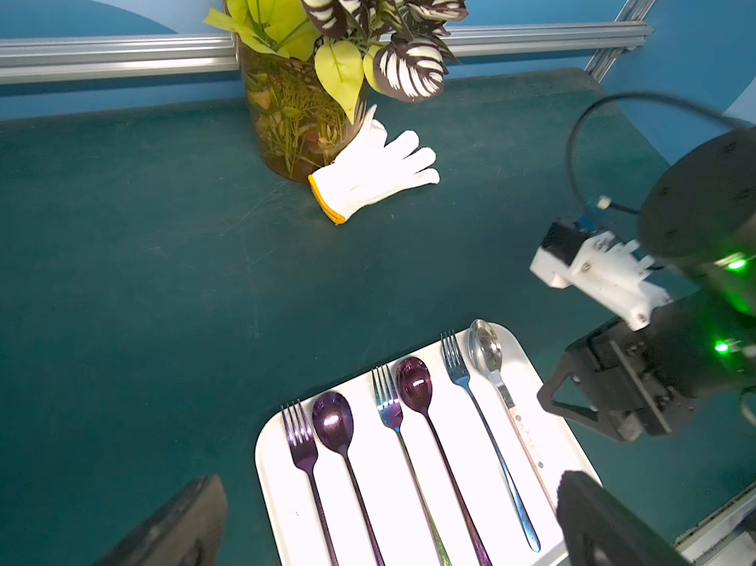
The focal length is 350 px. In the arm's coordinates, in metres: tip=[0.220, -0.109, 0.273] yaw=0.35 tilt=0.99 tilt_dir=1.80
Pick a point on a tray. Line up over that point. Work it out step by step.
Tray: at (389, 496)
Where the gripper would land: (338, 485)
Gap right in the image ≈ 0.048 m
Gap up in the image ≈ -0.008 m
Image right, in the arm's axes = (cos(yaw), sin(yaw)) = (cos(0.35), sin(0.35)) = (0.939, 0.343)
Image up, in the arm's axes = (-sin(yaw), cos(yaw)) = (-0.343, 0.939)
Move = gap right × image right + gap up × image up = 0.048 × (0.939, 0.343) + (-0.008) × (-0.343, 0.939) = (0.048, 0.009) m
Target = tip + move = (0.220, -0.109) + (0.048, 0.009) = (0.268, -0.100) m
Length of the move = √(0.048² + 0.009²) = 0.049 m
Lined up already (within 0.02 m)? 0.049 ≥ 0.02, so no
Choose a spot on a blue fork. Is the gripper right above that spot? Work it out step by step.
Blue fork: at (457, 371)
Where the gripper would land: (338, 485)
Gap right in the image ≈ 0.123 m
Gap up in the image ≈ 0.103 m
Image right, in the arm's axes = (cos(yaw), sin(yaw)) = (cos(0.35), sin(0.35)) = (0.939, 0.343)
Image up, in the arm's axes = (-sin(yaw), cos(yaw)) = (-0.343, 0.939)
Move = gap right × image right + gap up × image up = 0.123 × (0.939, 0.343) + 0.103 × (-0.343, 0.939) = (0.080, 0.139) m
Target = tip + move = (0.220, -0.109) + (0.080, 0.139) = (0.300, 0.030) m
Length of the move = √(0.080² + 0.139²) = 0.160 m
Lined up (within 0.02 m)? 0.160 ≥ 0.02, so no
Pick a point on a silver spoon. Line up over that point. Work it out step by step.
Silver spoon: at (482, 339)
Where the gripper would land: (338, 485)
Gap right in the image ≈ 0.151 m
Gap up in the image ≈ 0.136 m
Image right, in the arm's axes = (cos(yaw), sin(yaw)) = (cos(0.35), sin(0.35)) = (0.939, 0.343)
Image up, in the arm's axes = (-sin(yaw), cos(yaw)) = (-0.343, 0.939)
Move = gap right × image right + gap up × image up = 0.151 × (0.939, 0.343) + 0.136 × (-0.343, 0.939) = (0.095, 0.179) m
Target = tip + move = (0.220, -0.109) + (0.095, 0.179) = (0.315, 0.070) m
Length of the move = √(0.095² + 0.179²) = 0.203 m
Lined up already (within 0.02 m)? 0.203 ≥ 0.02, so no
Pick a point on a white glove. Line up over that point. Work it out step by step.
White glove: at (372, 171)
Where the gripper would land: (338, 485)
Gap right in the image ≈ 0.018 m
Gap up in the image ≈ 0.346 m
Image right, in the arm's axes = (cos(yaw), sin(yaw)) = (cos(0.35), sin(0.35)) = (0.939, 0.343)
Image up, in the arm's axes = (-sin(yaw), cos(yaw)) = (-0.343, 0.939)
Move = gap right × image right + gap up × image up = 0.018 × (0.939, 0.343) + 0.346 × (-0.343, 0.939) = (-0.102, 0.331) m
Target = tip + move = (0.220, -0.109) + (-0.102, 0.331) = (0.118, 0.222) m
Length of the move = √((-0.102)² + 0.331²) = 0.346 m
Lined up already (within 0.02 m)? 0.346 ≥ 0.02, so no
